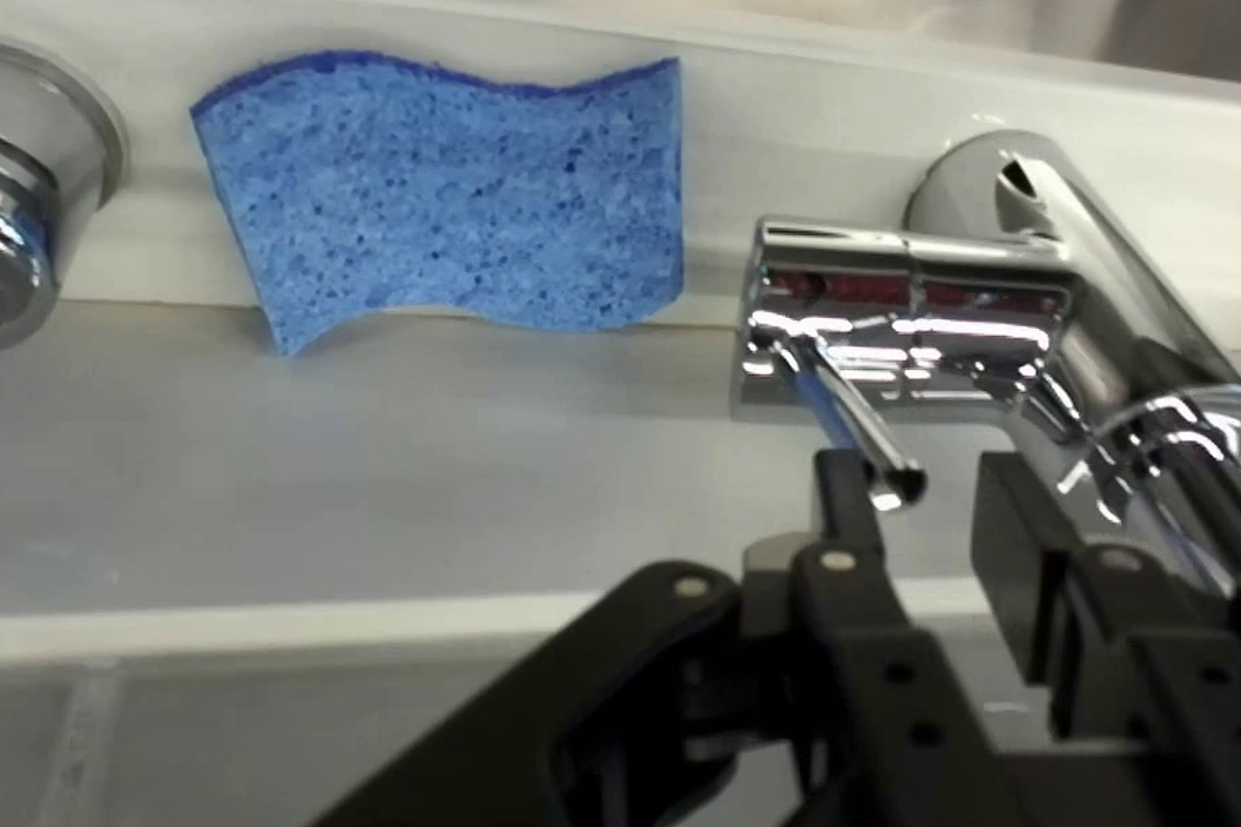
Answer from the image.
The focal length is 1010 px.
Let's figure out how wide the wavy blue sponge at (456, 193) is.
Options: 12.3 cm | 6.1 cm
6.1 cm
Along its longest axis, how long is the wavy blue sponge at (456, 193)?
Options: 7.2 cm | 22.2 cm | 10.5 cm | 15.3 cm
10.5 cm
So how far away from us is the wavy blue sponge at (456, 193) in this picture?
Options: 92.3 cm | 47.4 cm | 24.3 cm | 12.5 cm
24.3 cm
